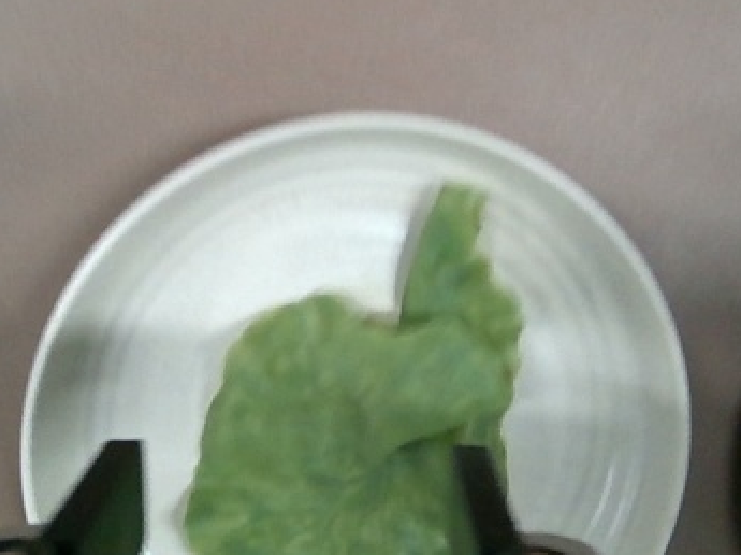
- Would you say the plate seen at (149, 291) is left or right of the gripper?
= left
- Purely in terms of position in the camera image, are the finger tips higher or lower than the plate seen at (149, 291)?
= lower
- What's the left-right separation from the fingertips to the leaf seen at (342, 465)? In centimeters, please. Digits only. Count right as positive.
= +0.8
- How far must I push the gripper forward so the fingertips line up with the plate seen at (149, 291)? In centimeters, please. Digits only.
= 8.4
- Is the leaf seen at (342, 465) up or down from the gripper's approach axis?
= down
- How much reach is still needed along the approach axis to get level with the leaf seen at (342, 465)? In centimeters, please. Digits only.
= 9.1
